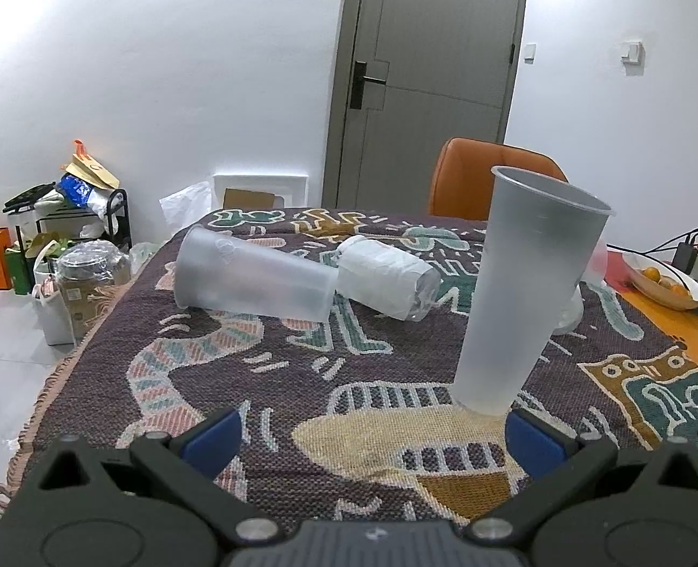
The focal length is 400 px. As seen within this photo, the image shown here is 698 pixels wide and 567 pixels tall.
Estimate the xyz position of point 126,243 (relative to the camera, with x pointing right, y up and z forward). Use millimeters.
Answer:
(-1132, 224, 1816)

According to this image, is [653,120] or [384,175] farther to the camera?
[384,175]

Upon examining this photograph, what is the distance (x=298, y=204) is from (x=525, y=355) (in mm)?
1744

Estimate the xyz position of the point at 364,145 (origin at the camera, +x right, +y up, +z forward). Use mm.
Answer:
(66, 664, 1850)

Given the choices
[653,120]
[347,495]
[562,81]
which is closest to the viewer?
[347,495]

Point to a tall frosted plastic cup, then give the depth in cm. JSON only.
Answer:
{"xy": [531, 291], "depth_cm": 24.0}

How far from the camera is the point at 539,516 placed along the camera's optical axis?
5.7 cm

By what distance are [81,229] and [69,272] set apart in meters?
0.65

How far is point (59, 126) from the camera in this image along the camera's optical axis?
1549mm

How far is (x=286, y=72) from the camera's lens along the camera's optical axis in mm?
1654

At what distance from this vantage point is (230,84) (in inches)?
64.70

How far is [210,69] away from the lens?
1.59 m

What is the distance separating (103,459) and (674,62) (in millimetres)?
1435

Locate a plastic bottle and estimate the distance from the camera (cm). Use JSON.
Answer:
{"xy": [388, 280], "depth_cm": 39.6}

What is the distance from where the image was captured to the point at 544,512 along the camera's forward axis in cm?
5.8

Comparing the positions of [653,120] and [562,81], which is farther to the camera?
[562,81]

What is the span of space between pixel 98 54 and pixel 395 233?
186.0 centimetres

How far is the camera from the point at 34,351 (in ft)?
4.41

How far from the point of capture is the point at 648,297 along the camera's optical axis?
1.905 feet

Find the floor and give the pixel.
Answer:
[23, 338]
